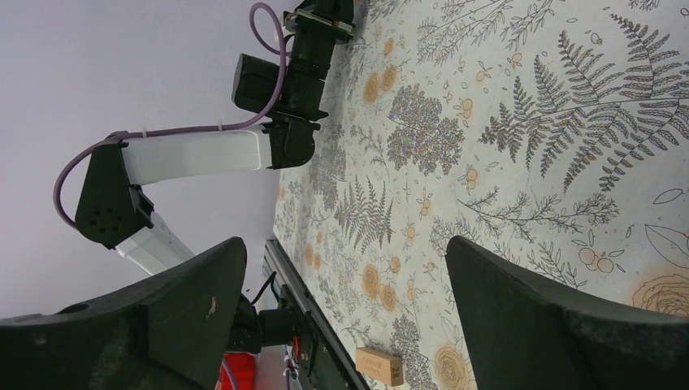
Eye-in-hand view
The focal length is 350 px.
depth of the cloth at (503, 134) (cm): 25.8
the cloth sideways correction (cm): right 11.5
